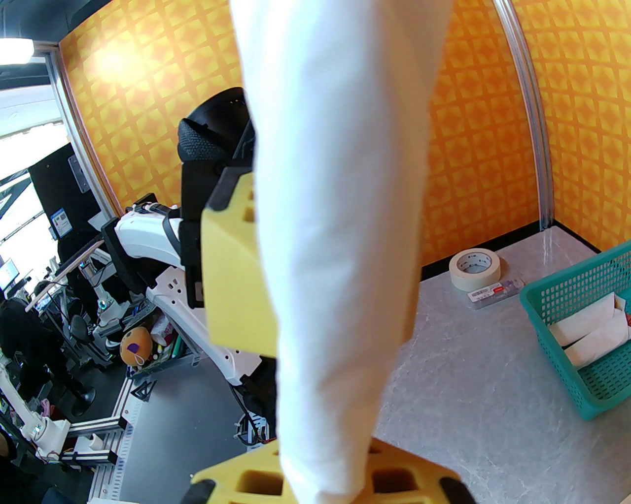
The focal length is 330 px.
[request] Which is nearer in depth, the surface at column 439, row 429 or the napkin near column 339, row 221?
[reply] napkin near column 339, row 221
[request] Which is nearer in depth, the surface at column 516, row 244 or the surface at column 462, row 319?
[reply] surface at column 462, row 319
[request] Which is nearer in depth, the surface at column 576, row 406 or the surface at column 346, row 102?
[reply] surface at column 346, row 102
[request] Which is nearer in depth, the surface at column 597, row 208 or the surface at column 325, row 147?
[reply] surface at column 325, row 147
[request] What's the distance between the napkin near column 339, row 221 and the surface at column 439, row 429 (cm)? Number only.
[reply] 49.8
